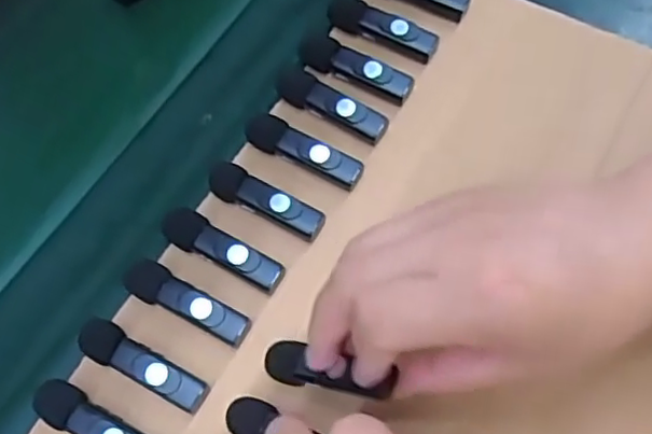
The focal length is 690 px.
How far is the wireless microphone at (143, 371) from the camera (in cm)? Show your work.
Edge pixels: (81, 329), (203, 399)
Real size across the line of sight ≈ 6.4 cm
Size in pixels = √((203 − 81)² + (399 − 329)²) = 141 px
Distance = focal length × real size / size in pixels = 690 × 6.4 / 141 = 31.3 cm
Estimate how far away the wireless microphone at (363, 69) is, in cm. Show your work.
Edge pixels: (300, 45), (411, 90)
Real size across the line of sight ≈ 6.6 cm
Size in pixels = √((411 − 300)² + (90 − 45)²) = 120 px
Distance = focal length × real size / size in pixels = 690 × 6.6 / 120 = 38.0 cm
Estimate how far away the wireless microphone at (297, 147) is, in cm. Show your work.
Edge pixels: (248, 123), (359, 179)
Real size across the line of sight ≈ 6.4 cm
Size in pixels = √((359 − 248)² + (179 − 123)²) = 124 px
Distance = focal length × real size / size in pixels = 690 × 6.4 / 124 = 35.6 cm
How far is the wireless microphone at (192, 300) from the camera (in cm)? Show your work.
Edge pixels: (130, 269), (243, 339)
Real size across the line of sight ≈ 6.3 cm
Size in pixels = √((243 − 130)² + (339 − 269)²) = 133 px
Distance = focal length × real size / size in pixels = 690 × 6.3 / 133 = 32.7 cm
